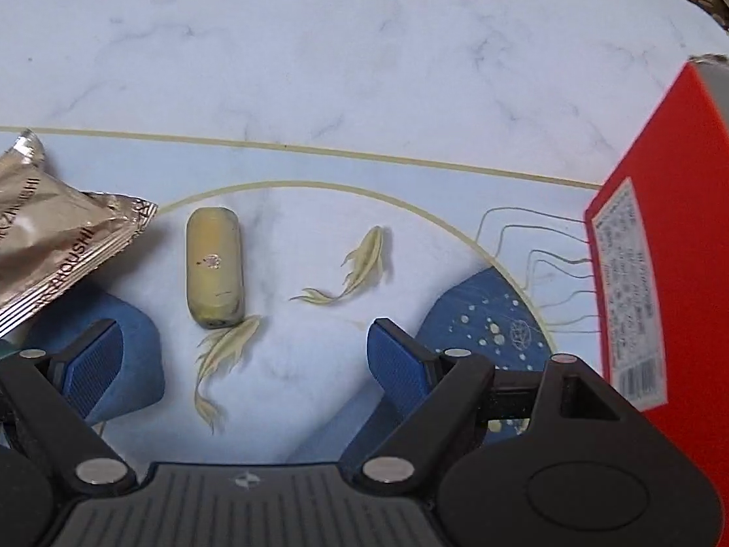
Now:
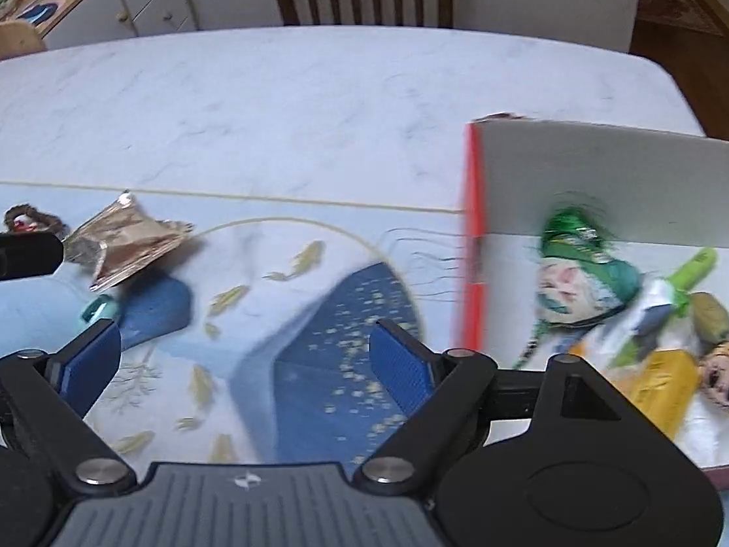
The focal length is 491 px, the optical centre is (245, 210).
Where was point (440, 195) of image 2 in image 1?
[545, 155]
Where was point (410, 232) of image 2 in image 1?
[519, 214]
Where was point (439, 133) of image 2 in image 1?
[516, 61]
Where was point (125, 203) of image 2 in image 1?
[23, 155]
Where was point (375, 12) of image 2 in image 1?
out of view
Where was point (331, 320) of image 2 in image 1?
hidden
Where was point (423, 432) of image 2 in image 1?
on the gripper
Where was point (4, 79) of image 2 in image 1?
out of view
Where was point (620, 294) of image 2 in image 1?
out of view
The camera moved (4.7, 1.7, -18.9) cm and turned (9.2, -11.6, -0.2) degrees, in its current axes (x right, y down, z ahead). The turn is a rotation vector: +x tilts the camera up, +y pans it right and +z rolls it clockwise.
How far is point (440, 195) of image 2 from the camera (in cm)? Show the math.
Match in image 1: (545, 155)
Lens distortion: too large to triangulate
Depth ≈ 38.7 cm
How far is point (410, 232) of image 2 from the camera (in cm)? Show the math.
Match in image 1: (519, 214)
Lens distortion: too large to triangulate
Depth ≈ 37.1 cm
